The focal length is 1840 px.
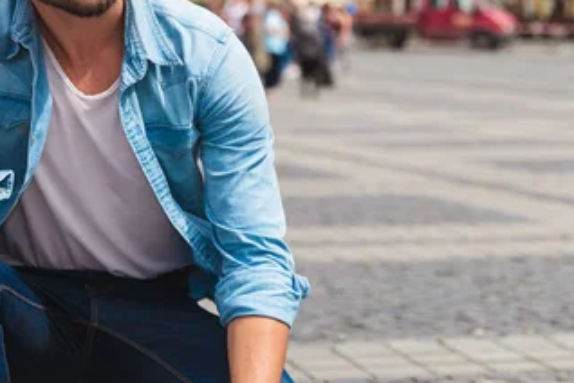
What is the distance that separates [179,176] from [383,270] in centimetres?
505

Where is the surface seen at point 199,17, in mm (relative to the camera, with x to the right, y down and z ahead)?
(-170, -339, 3571)

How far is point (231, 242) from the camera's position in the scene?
338 centimetres

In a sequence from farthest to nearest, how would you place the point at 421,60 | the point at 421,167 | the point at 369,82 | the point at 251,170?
the point at 421,60
the point at 369,82
the point at 421,167
the point at 251,170

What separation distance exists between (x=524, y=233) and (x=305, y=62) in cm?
1717

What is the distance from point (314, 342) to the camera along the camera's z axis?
6.64 meters

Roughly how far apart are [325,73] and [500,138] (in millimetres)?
10033

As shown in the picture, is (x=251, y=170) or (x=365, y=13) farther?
(x=365, y=13)

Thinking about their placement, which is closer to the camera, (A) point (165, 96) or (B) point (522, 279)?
(A) point (165, 96)

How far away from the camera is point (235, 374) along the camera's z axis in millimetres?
3216

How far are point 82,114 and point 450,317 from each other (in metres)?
3.87

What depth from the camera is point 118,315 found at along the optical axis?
142 inches

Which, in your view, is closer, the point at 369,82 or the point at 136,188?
the point at 136,188

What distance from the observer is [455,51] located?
53.7 meters

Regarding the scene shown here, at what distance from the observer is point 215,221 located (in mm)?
3406

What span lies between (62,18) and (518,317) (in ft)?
13.3

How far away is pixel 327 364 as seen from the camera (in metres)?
6.21

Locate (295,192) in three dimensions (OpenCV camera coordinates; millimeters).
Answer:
(53, 6, 12092)

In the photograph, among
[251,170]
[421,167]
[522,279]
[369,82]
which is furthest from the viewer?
[369,82]

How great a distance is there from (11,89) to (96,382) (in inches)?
24.3

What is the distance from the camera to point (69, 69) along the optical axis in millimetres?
3568

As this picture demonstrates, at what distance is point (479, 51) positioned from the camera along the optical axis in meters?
53.6

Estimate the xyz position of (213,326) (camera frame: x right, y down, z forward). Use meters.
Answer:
(-0.14, 0.26, 3.62)
